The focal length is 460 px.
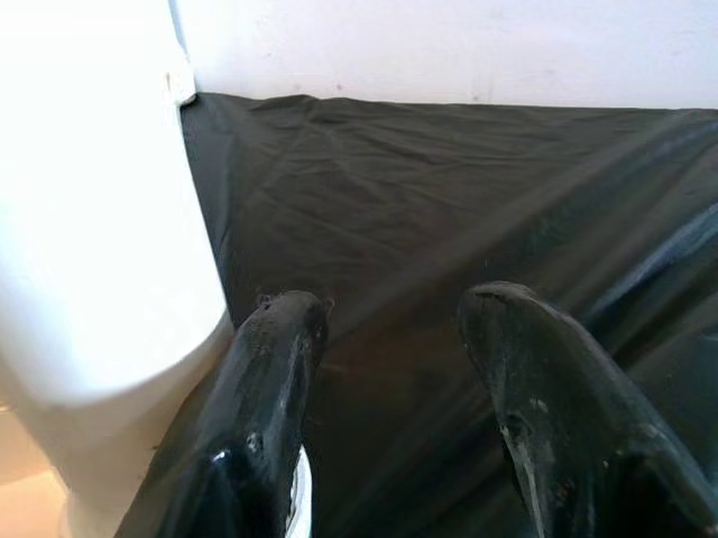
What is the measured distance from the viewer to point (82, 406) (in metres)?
0.073

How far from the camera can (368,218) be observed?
0.331 metres

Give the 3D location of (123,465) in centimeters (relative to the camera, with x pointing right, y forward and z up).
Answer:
(-4.3, 8.2, -3.7)

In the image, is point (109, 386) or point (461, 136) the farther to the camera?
point (461, 136)

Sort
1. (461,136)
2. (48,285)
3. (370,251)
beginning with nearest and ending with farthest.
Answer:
1. (48,285)
2. (370,251)
3. (461,136)

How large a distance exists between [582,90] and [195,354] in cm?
52.4

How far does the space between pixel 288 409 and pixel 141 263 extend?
3.3 centimetres

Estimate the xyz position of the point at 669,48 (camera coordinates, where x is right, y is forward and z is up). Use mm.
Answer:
(313, 455, 214)

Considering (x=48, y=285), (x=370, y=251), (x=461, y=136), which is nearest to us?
(x=48, y=285)

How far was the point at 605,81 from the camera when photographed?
0.476m

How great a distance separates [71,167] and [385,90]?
500 millimetres

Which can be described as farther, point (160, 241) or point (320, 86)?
point (320, 86)

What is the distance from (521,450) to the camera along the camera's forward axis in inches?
2.97

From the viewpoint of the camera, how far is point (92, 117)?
0.064 m

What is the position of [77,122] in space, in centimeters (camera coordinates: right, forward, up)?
(-3.9, 6.3, 1.9)

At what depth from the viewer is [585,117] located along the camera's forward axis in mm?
482

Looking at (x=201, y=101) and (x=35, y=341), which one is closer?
(x=35, y=341)

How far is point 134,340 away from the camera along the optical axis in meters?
0.073

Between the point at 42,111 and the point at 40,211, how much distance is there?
1.3 centimetres

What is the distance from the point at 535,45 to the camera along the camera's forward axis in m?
0.473

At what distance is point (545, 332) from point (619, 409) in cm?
1.6

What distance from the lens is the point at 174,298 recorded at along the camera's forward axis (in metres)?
0.077

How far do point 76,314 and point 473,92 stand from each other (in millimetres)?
509
